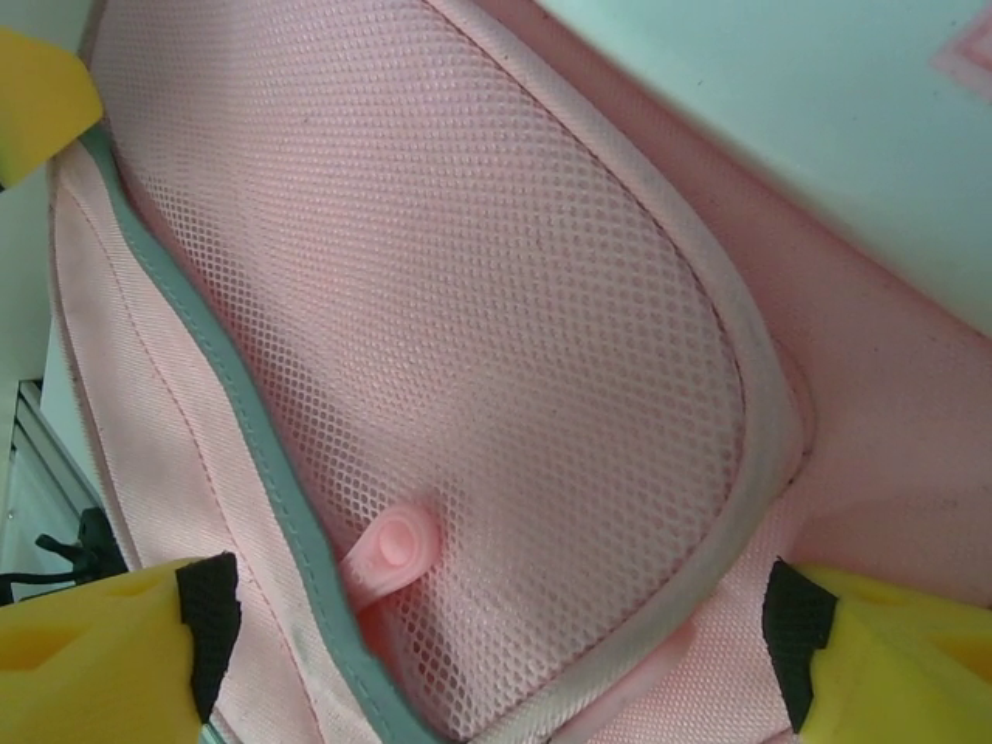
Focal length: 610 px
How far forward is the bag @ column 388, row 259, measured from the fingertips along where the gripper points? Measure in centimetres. approx. 4.4 centimetres
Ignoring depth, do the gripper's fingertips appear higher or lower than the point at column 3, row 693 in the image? higher
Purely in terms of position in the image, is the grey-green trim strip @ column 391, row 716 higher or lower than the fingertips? lower
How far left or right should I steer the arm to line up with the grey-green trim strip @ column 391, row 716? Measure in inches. left by 0.7 inches
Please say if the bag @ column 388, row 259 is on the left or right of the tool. left
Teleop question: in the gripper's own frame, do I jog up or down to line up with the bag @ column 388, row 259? up
